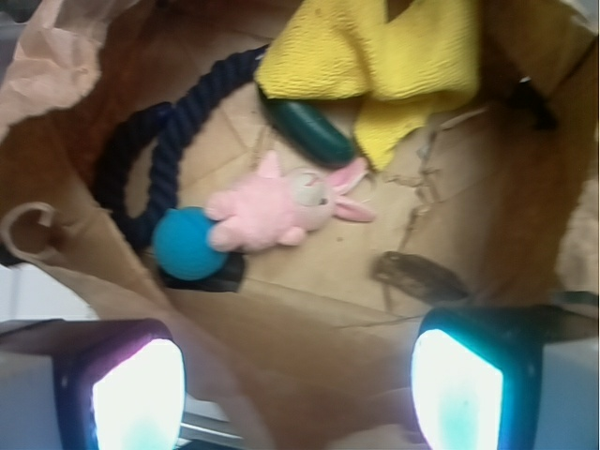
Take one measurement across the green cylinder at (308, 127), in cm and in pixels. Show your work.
Real size ≈ 2.4 cm
Opposite edges: (294, 144), (321, 113)
Apparent size = sqrt((321 - 294)^2 + (144 - 113)^2) = 41 px
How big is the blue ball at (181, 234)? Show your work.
Real size ≈ 4.3 cm
Opposite edges: (170, 209), (201, 278)
Apparent size = sqrt((201 - 170)^2 + (278 - 209)^2) = 76 px
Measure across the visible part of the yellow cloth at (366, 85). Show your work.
Real size ≈ 12.1 cm
Opposite edges: (258, 85), (478, 85)
Apparent size = 478 - 258 = 220 px
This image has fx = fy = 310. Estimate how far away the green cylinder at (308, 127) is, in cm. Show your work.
Depth = focal length * real size / apparent size = 310 * 2.4 / 41 = 18.1 cm
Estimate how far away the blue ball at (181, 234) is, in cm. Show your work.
Depth = focal length * real size / apparent size = 310 * 4.3 / 76 = 17.5 cm
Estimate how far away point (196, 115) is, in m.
0.194
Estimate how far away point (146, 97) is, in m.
0.197
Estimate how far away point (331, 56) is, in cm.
15.3
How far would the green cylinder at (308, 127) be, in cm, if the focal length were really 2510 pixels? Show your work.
Depth = focal length * real size / apparent size = 2510 * 2.4 / 41 = 146.9 cm
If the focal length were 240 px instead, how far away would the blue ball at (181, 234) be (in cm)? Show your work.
Depth = focal length * real size / apparent size = 240 * 4.3 / 76 = 13.6 cm
